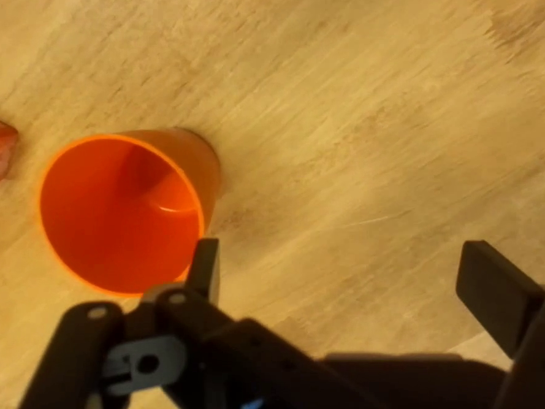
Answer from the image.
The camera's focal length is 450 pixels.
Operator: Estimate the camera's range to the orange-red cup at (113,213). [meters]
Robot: 0.247 m
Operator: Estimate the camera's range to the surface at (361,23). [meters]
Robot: 0.237 m
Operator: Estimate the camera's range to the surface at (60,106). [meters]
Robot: 0.269 m
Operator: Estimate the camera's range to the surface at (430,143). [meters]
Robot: 0.253 m
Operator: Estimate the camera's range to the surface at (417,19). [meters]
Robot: 0.234 m
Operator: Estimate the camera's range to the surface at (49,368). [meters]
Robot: 0.088 m
